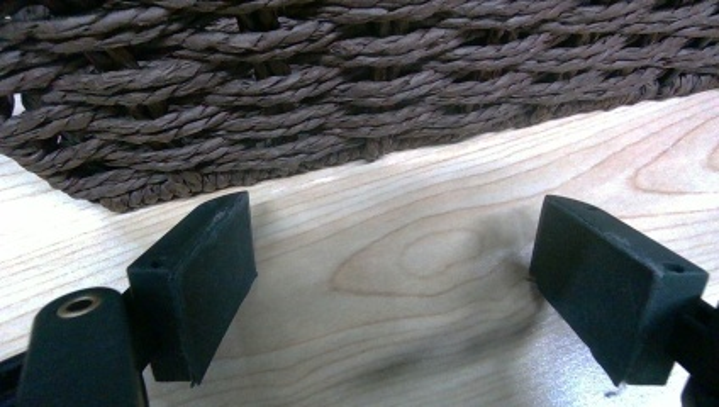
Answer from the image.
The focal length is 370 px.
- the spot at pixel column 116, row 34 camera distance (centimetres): 8
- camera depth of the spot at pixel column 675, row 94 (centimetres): 13
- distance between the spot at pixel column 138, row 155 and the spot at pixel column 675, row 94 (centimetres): 17
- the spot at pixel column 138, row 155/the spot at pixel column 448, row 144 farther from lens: spot at pixel column 448, row 144
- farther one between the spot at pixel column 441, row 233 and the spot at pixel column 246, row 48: spot at pixel column 441, row 233
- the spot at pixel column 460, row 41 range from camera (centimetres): 9
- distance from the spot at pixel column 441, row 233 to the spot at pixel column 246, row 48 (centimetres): 7
